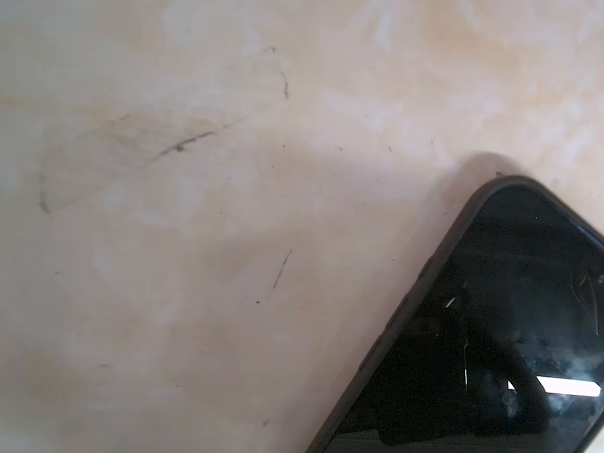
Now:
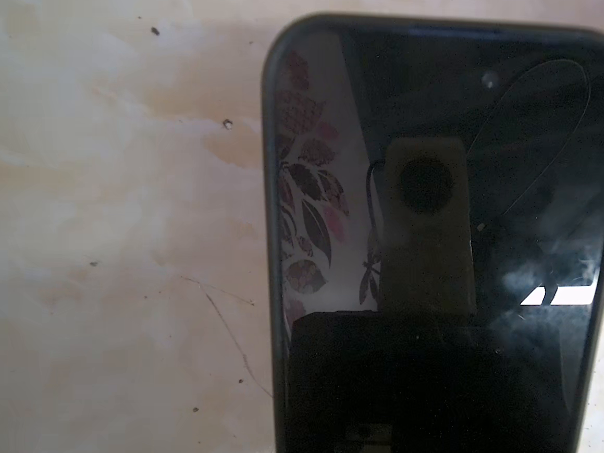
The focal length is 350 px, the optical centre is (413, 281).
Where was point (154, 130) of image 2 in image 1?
out of view
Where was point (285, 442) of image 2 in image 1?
moved
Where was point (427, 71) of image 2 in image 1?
moved
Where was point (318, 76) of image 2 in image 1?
moved
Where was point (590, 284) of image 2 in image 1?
moved
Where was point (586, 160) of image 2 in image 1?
moved
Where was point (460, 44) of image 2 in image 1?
moved
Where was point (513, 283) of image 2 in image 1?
moved
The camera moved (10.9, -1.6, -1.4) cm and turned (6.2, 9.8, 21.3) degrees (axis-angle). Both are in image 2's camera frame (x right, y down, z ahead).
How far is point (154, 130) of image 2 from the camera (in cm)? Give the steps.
Same point in image 1: out of view, so can't triangulate
Depth ≈ 12.9 cm
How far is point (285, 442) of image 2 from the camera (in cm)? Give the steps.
Same point in image 1: it moved, so can't triangulate
Depth ≈ 8.0 cm
